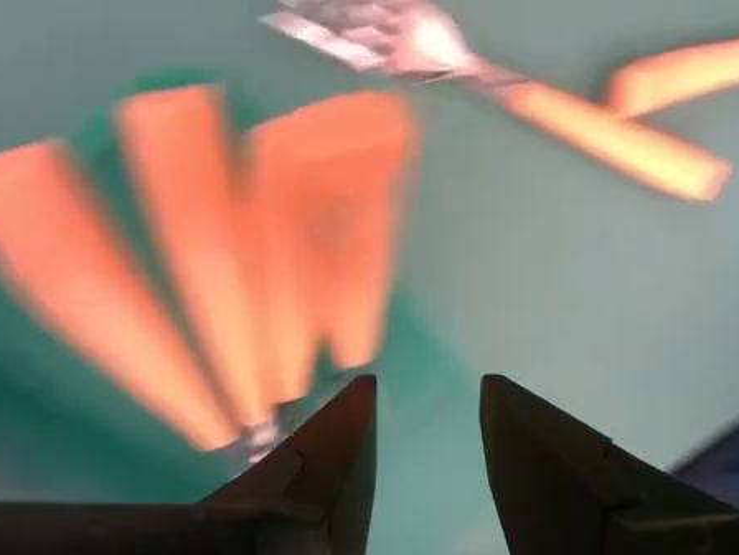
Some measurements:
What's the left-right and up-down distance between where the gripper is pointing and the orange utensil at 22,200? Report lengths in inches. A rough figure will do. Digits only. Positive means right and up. (-4, +1)
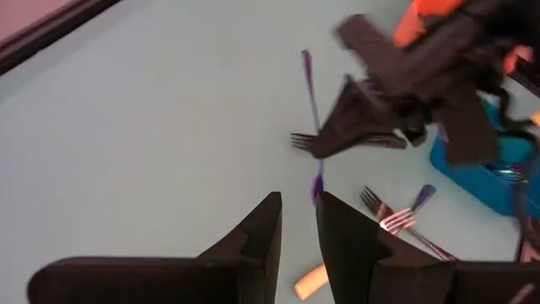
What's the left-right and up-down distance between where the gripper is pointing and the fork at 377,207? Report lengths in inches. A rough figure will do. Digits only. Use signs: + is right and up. (+6, -6)
